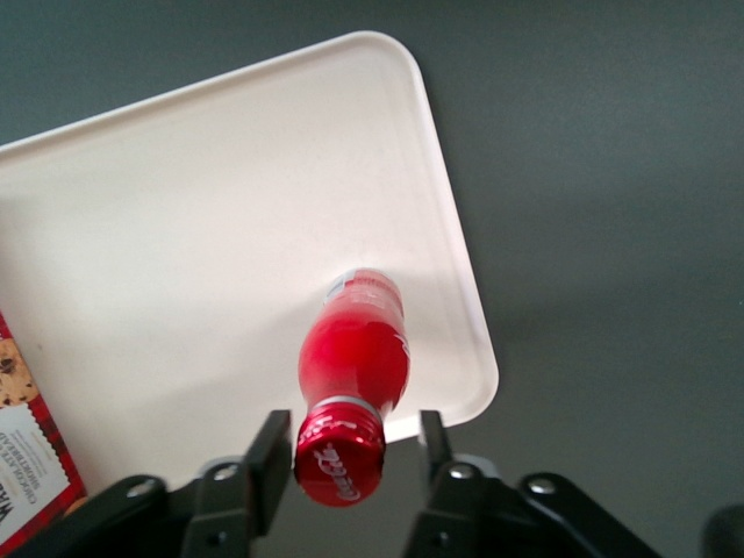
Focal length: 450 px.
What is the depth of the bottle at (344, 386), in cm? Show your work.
Physical size ≈ 4.2 cm
Edges: (300, 385), (403, 389)
Size in the image = √((403 - 300)² + (389 - 385)²) = 103 px
Distance = focal length × physical size / size in the image = 450 × 4.2 / 103 = 18.3 cm
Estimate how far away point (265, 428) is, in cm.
13.6
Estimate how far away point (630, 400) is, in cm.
32.6
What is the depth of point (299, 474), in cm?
13.6
